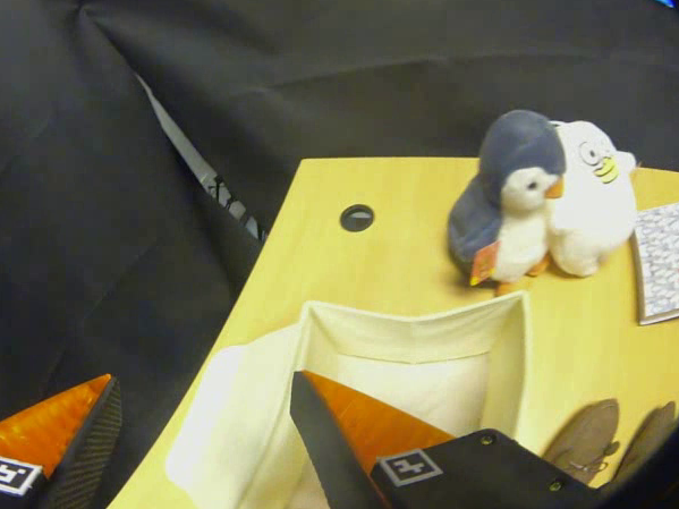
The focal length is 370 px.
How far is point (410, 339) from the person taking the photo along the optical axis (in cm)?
36.5

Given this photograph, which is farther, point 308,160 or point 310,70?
point 308,160

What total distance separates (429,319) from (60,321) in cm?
70.1

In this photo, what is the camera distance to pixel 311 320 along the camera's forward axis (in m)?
0.343

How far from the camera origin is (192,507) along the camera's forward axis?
14.43 inches

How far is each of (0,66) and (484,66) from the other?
84.0 centimetres

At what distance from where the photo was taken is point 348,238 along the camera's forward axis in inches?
23.32

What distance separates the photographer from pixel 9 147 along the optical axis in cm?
42.7

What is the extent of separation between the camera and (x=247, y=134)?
0.781m

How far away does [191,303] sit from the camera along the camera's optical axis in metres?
0.946

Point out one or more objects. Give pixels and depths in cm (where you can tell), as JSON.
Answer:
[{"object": "wooden table", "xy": [408, 259], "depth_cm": 54.2}, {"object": "box", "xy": [374, 378], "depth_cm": 42.7}, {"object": "plush toys", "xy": [539, 196]}]

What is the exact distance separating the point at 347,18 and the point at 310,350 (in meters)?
0.564

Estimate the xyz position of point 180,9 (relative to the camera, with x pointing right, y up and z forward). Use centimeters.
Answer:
(-24.7, 53.0, 50.7)

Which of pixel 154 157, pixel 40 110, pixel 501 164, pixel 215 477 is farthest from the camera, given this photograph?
pixel 154 157

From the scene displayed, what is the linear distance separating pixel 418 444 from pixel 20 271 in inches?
28.39

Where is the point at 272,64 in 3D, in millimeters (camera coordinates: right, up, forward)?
(-98, 409, 611)

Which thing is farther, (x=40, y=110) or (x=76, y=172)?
(x=76, y=172)

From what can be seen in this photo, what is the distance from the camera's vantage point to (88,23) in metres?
0.489
